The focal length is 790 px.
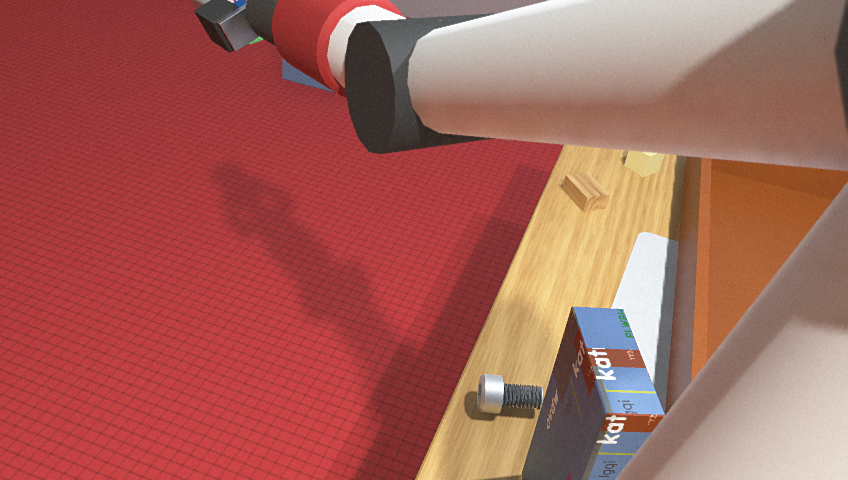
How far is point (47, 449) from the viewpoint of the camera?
1345 mm

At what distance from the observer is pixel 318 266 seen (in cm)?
183.1

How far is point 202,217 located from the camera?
1932mm

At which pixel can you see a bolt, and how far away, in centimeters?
(506,394), 63.8 centimeters

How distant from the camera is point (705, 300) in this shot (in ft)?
2.231

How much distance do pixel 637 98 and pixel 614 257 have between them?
659mm

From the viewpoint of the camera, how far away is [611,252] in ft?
2.804

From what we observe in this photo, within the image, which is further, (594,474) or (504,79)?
(594,474)

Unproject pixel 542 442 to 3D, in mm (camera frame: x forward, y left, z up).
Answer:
(549, -83, -141)

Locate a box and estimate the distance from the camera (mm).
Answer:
(593, 401), 451 mm

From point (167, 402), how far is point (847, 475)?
1.432 meters

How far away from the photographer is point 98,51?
2607 mm

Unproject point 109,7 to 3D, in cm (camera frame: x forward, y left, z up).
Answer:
(291.5, 116.4, 86.0)

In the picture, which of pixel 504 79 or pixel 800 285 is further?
pixel 504 79

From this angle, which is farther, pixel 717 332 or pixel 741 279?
pixel 741 279

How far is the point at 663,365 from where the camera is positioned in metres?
0.718

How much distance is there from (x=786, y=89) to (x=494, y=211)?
1.950 metres

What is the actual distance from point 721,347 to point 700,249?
1.893 feet

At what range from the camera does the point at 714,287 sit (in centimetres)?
81.9
